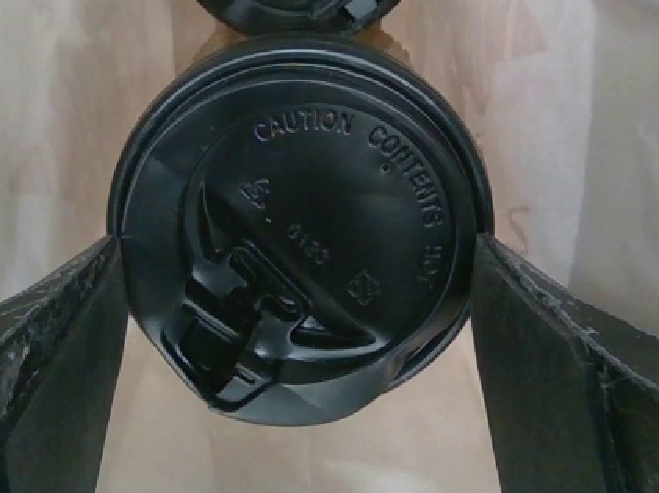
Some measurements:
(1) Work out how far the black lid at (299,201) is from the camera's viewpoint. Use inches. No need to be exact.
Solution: around 6 in
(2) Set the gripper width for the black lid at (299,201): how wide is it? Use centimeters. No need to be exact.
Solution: around 8 cm
